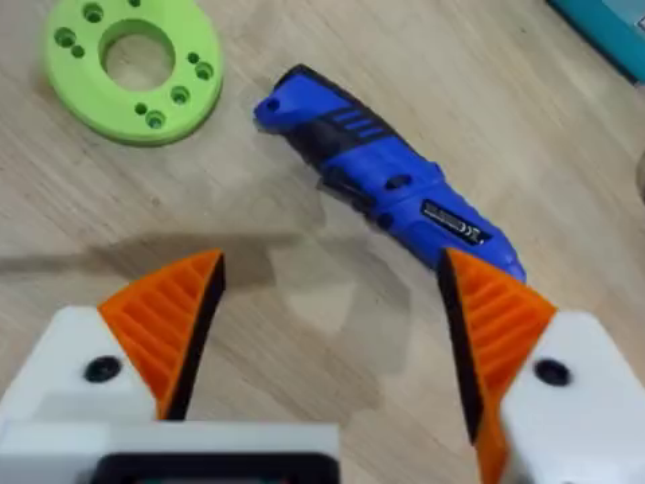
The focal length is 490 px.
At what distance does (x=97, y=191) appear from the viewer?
0.268m

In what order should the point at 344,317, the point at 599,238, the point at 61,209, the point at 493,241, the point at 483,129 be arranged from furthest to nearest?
the point at 599,238 → the point at 483,129 → the point at 344,317 → the point at 493,241 → the point at 61,209

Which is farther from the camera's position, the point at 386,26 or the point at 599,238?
the point at 599,238

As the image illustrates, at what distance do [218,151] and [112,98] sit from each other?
0.064 m

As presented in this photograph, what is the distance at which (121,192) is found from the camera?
0.892 ft

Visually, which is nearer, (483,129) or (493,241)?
(493,241)

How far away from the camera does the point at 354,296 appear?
32.0 centimetres

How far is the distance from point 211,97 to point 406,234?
0.136m

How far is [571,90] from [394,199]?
20.0cm

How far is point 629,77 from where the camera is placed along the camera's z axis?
39.9 cm

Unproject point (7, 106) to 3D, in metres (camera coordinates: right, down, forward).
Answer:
(-0.164, -0.070, 0.252)

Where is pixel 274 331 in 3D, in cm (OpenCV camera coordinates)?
(-2.9, 5.5, 30.2)

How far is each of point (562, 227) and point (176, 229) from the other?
283 mm

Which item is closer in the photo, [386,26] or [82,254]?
[82,254]

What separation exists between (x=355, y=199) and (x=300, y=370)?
0.112 metres

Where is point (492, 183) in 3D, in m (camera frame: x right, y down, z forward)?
(0.122, -0.042, 0.355)

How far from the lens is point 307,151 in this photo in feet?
0.940

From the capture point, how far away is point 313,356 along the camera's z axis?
1.020 ft

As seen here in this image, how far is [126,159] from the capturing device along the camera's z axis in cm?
27.2

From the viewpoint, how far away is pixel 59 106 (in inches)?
10.27

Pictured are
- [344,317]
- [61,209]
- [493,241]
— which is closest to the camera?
[61,209]

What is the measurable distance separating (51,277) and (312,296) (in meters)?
0.147

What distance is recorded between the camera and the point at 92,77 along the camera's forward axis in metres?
0.248
